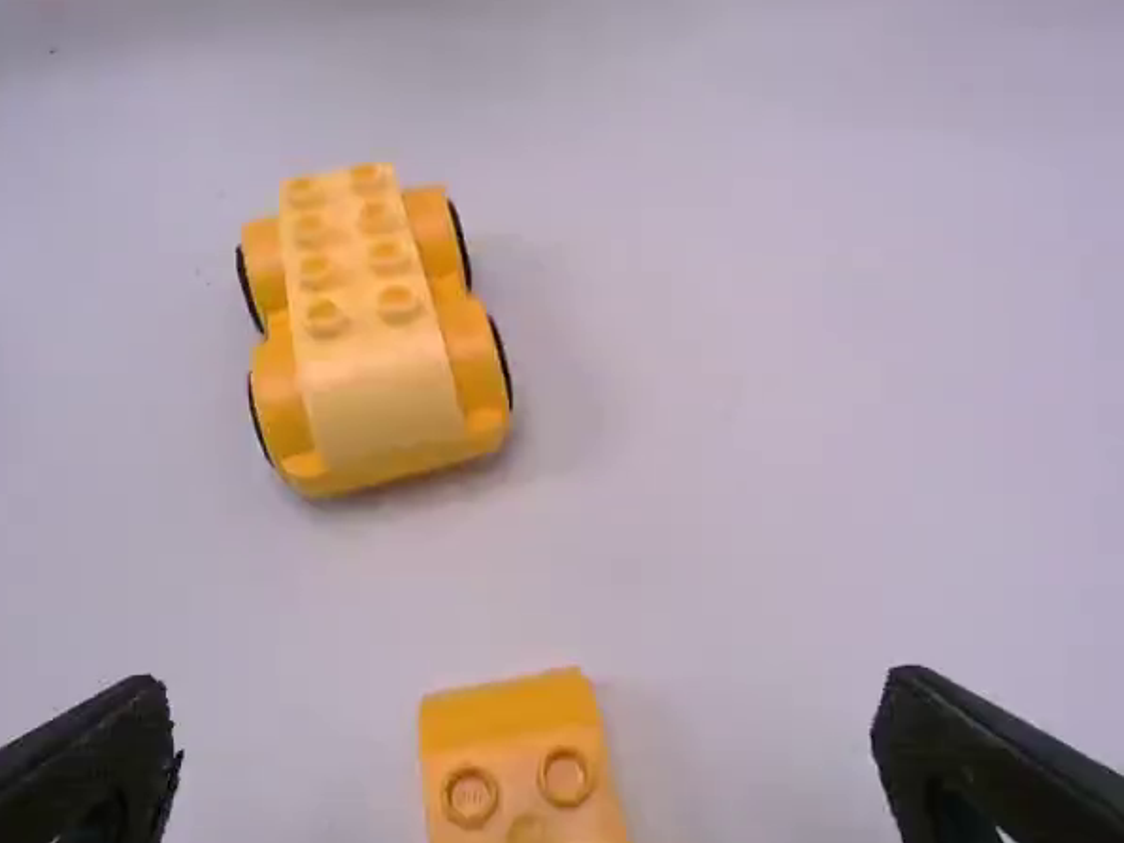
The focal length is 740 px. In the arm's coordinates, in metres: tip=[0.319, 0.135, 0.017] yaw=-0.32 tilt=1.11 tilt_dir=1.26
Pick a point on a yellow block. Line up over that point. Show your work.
Yellow block: pixel (523, 809)
Spot straight below the gripper: (533, 783)
Offset right in the picture ≈ -0.002 m
Offset up in the picture ≈ -0.004 m
Picture right, in the arm's axes = (cos(yaw), sin(yaw)) = (cos(-0.32), sin(-0.32)) = (0.949, -0.315)
Picture up, in the arm's axes = (-sin(yaw), cos(yaw)) = (0.315, 0.949)
Move = offset right × picture right + offset up × picture up = -0.002 × (0.949, -0.315) + (-0.004) × (0.315, 0.949) = (-0.003, -0.003) m
New position = tip + move = (0.319, 0.135) + (-0.003, -0.003) = (0.316, 0.132) m
Distance to move = √((-0.003)² + (-0.003)²) = 0.004 m
Lined up already (within 0.02 m)? 0.004 < 0.02, so yes
